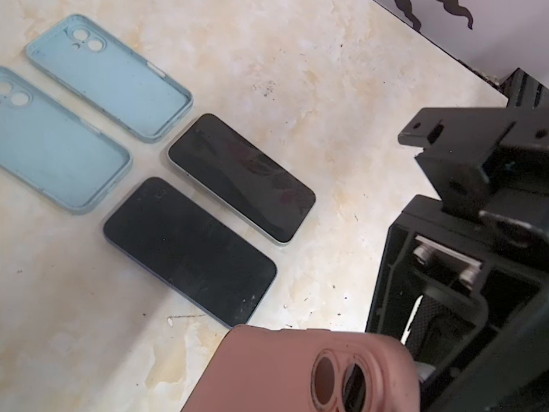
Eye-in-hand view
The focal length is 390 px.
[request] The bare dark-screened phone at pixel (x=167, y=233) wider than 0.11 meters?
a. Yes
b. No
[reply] b
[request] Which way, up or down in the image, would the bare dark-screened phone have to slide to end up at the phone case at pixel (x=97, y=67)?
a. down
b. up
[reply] b
